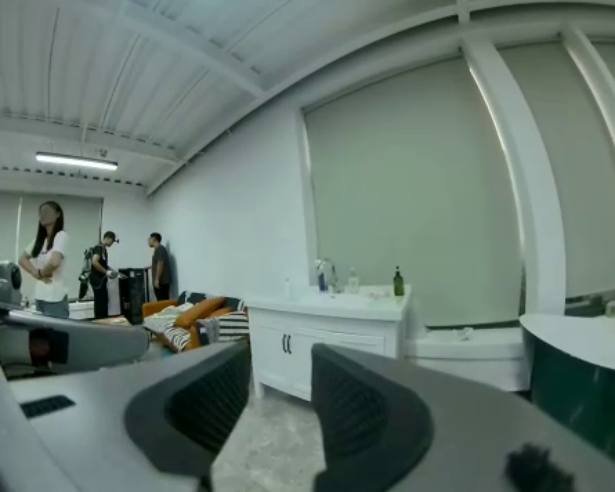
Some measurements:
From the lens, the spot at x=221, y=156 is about 96.9 in away.
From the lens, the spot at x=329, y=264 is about 62.0 in away.
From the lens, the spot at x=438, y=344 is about 47.5 in away.
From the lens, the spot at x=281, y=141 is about 76.1 in away.
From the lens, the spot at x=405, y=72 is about 57.4 in away.
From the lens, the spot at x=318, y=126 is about 74.9 in away.
